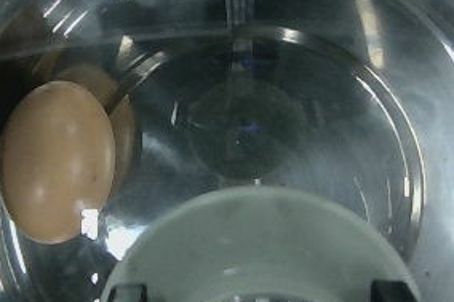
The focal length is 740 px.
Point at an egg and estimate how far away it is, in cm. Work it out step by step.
Position in the image: (58, 147)
Edges: (55, 80), (55, 242)
Apparent span = 242 - 80 = 162 px
Actual span ≈ 5.7 cm
Distance from the camera = focal length · actual span / apparent span = 740 · 5.7 / 162 = 26.0 cm
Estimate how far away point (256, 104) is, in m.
0.294
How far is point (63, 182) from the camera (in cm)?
25.4
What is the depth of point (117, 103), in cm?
27.8
